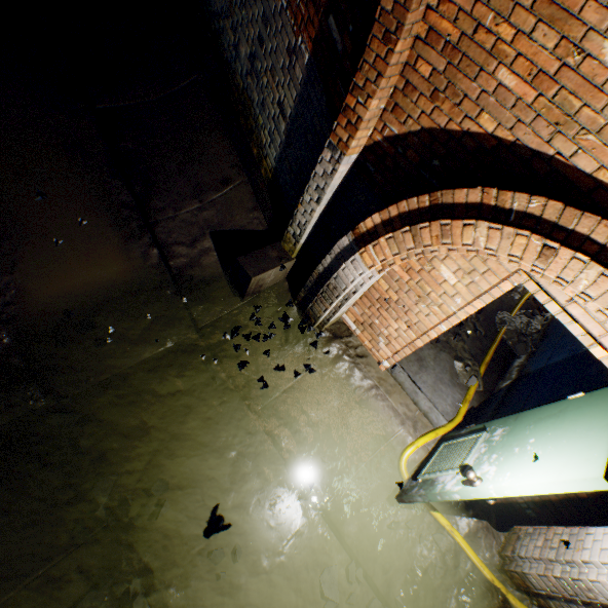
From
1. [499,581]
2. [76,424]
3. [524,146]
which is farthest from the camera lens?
[499,581]

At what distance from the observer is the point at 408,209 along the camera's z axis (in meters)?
2.76

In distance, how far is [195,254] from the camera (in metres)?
4.19

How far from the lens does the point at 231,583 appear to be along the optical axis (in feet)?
10.2

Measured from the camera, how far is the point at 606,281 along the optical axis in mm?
2000

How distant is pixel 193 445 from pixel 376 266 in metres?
2.69

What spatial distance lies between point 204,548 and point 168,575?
34 centimetres

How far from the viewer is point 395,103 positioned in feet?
8.81

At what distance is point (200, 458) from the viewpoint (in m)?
3.53

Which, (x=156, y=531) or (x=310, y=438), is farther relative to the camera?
(x=310, y=438)

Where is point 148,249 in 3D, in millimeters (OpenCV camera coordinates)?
(-1904, -676, 3974)

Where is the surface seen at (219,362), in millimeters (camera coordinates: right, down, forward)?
(-1063, 721, 4120)

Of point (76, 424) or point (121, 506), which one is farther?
point (76, 424)

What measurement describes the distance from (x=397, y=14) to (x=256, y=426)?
3.99m

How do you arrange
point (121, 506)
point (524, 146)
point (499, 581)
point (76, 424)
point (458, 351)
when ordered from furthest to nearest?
1. point (458, 351)
2. point (499, 581)
3. point (76, 424)
4. point (121, 506)
5. point (524, 146)

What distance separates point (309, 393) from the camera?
4.16 m

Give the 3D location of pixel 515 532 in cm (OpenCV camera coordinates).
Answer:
(237, 256, 380)

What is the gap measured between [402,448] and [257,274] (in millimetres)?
2728

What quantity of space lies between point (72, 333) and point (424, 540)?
4462 millimetres

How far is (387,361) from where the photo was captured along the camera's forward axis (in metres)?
4.26

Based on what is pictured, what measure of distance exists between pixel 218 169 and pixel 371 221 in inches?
93.8

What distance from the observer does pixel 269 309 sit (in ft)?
14.7

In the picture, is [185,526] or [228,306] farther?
[228,306]
